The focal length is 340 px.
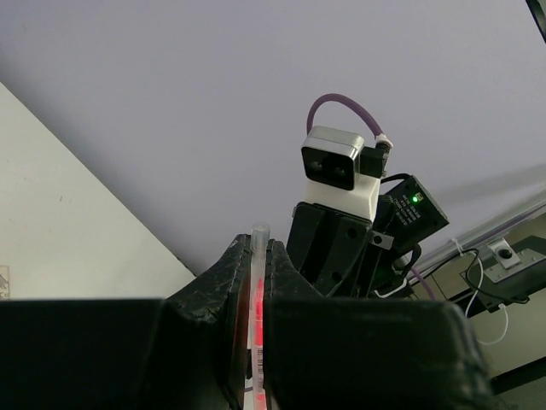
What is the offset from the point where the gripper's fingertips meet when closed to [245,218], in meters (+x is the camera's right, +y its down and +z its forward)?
(-0.061, 0.008, 0.659)

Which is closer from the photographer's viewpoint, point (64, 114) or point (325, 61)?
point (325, 61)

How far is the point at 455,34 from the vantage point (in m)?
0.612

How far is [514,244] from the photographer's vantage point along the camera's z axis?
794 millimetres

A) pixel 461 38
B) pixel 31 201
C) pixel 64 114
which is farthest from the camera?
pixel 64 114

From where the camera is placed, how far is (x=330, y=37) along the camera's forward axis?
63.5cm

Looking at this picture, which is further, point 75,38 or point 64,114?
point 64,114

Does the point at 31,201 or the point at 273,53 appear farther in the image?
the point at 273,53

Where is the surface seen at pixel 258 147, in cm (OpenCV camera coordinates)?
(-3.3, -13.3, 73.6)

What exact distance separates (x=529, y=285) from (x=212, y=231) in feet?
2.262

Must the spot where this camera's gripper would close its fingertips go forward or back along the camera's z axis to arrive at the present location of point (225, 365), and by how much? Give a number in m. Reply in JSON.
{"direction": "back", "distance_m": 0.091}

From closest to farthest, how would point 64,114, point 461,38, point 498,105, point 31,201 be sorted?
point 31,201, point 461,38, point 498,105, point 64,114

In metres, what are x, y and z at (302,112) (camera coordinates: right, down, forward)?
(0.061, -0.199, 0.697)

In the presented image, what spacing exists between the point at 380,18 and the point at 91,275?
697mm

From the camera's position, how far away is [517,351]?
225.3cm

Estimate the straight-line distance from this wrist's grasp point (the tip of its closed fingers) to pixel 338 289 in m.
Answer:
0.117

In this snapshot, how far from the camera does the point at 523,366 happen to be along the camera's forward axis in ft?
7.386

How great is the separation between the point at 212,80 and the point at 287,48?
165 mm

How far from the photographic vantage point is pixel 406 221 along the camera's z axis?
11.77 inches

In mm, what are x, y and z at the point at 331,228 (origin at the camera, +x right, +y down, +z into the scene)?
(44, 15, 253)

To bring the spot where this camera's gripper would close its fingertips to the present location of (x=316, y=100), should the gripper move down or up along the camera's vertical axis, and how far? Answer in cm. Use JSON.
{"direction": "up", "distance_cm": 23.6}

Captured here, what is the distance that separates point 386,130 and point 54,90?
0.711 m

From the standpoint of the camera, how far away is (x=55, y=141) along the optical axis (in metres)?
0.699

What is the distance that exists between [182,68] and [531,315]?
2.591 metres

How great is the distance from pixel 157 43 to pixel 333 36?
1.138ft

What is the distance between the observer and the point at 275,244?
13.3 cm

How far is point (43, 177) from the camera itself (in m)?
0.617
